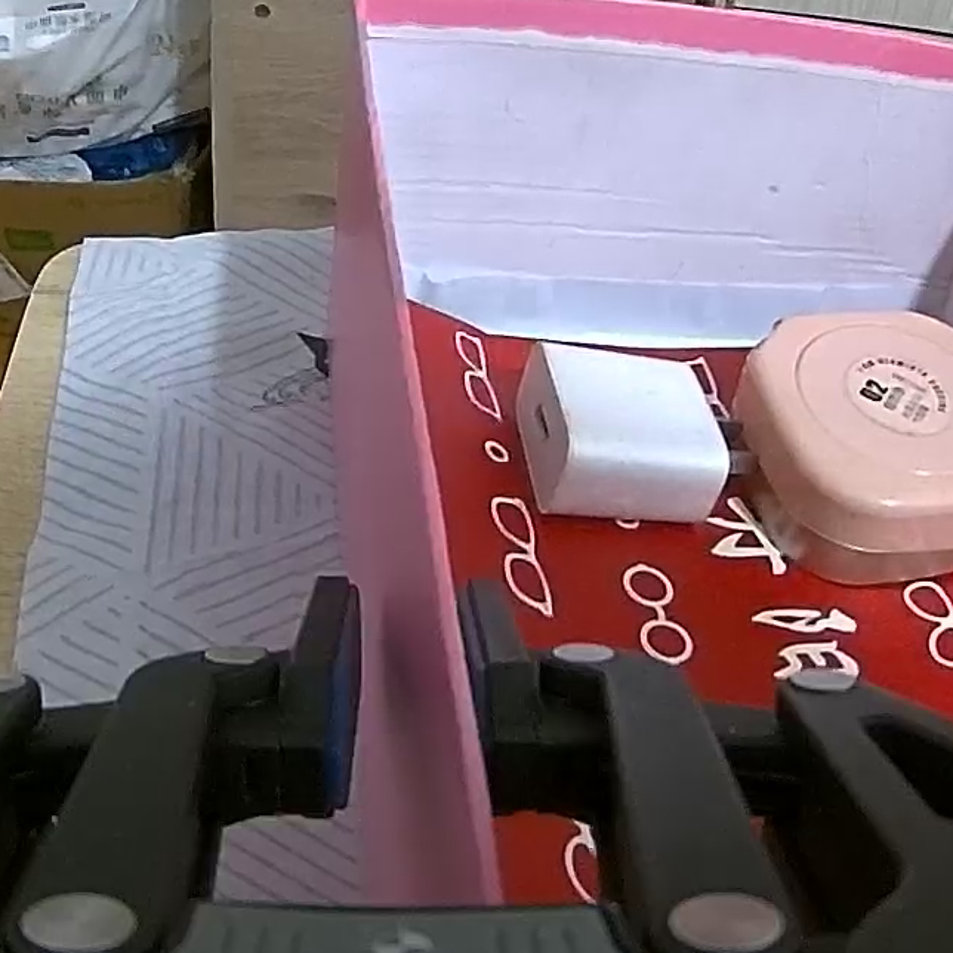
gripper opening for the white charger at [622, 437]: 5.1 cm
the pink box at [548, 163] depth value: 29.4 cm
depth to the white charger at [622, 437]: 25.5 cm
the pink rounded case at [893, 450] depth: 25.4 cm
